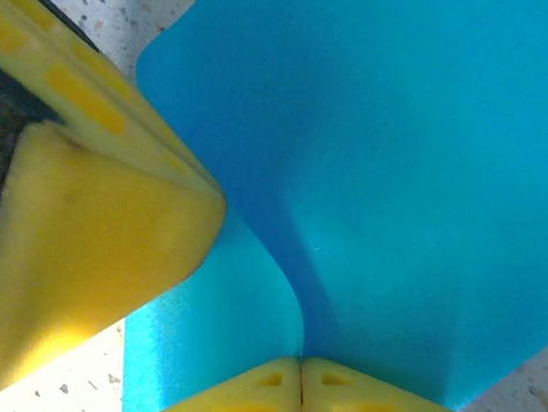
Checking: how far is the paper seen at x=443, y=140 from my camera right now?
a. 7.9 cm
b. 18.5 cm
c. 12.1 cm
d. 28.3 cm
a
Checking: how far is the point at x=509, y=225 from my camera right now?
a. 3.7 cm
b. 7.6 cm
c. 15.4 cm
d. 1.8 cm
b
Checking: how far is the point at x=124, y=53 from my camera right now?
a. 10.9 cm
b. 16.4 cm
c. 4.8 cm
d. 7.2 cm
a
